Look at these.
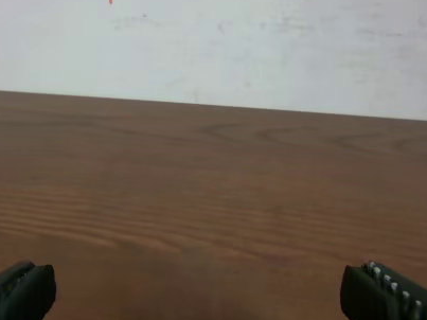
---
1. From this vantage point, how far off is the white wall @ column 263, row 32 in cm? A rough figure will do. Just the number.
55
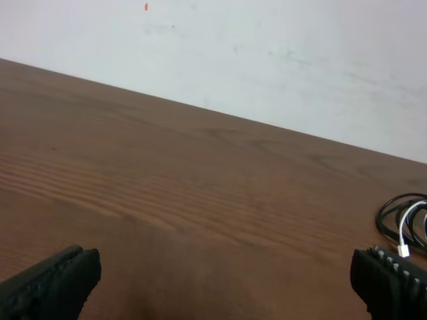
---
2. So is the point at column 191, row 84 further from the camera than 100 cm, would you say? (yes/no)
No
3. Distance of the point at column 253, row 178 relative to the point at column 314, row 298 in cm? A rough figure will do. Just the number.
20
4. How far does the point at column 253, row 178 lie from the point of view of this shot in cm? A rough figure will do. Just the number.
44
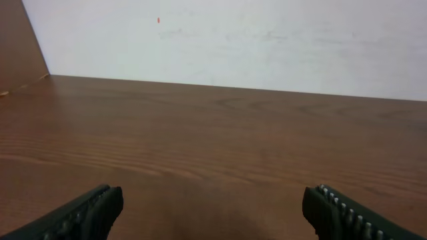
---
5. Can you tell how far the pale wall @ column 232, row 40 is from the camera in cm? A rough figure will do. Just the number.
55
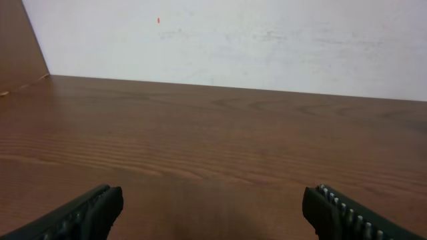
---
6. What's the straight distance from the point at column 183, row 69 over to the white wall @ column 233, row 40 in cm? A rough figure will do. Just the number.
16
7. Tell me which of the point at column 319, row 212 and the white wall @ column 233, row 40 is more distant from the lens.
white wall @ column 233, row 40
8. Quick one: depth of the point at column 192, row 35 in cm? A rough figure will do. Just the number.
56
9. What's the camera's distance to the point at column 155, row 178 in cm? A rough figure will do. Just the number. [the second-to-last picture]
32
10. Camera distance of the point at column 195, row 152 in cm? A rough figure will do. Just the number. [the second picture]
46
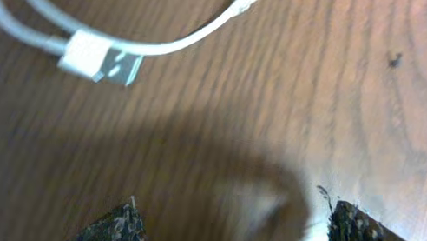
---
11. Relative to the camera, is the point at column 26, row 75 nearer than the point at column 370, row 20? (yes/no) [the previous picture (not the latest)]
No
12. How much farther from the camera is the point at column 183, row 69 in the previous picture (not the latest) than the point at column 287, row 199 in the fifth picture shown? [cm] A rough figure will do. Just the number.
50
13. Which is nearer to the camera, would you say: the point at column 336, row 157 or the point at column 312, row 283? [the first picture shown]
point at column 312, row 283
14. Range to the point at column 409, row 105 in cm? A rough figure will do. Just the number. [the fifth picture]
12
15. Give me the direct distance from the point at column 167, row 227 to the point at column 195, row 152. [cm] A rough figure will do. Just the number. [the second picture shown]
17
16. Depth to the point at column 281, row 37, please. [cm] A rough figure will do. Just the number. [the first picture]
55
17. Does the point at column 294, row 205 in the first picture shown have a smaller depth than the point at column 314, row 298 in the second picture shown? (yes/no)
No
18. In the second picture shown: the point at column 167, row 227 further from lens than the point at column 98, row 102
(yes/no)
No
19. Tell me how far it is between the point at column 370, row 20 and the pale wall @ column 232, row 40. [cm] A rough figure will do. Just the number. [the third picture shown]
32
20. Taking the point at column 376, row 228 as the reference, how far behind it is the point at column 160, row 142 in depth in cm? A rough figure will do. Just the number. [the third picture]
33
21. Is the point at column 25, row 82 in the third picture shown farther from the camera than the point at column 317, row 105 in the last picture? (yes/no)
Yes
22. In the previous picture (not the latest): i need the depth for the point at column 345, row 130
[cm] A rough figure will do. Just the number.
45
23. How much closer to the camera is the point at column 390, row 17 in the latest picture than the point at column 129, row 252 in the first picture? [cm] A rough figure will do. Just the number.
19
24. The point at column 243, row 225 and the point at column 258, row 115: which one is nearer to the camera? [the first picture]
point at column 243, row 225
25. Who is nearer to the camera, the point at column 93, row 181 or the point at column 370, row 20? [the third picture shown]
point at column 93, row 181
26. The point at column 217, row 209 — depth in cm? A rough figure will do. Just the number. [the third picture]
28
